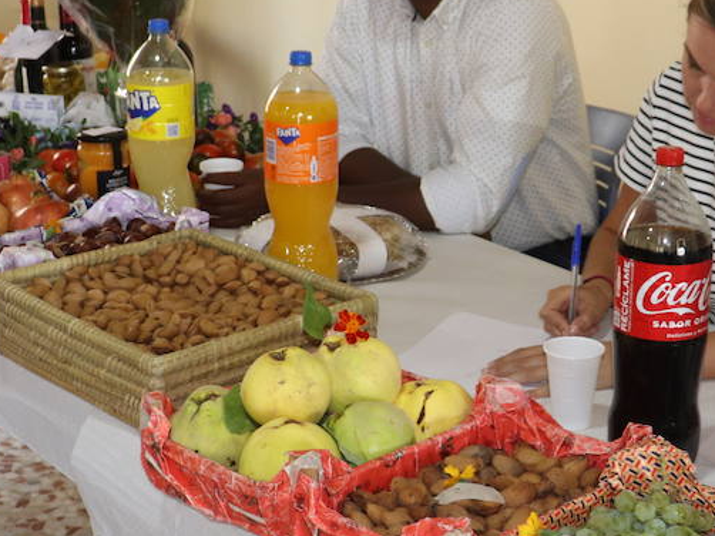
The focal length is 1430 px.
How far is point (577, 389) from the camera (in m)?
1.640
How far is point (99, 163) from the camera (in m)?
2.270
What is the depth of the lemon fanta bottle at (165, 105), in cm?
226.4
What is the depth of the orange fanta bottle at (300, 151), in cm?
202.7
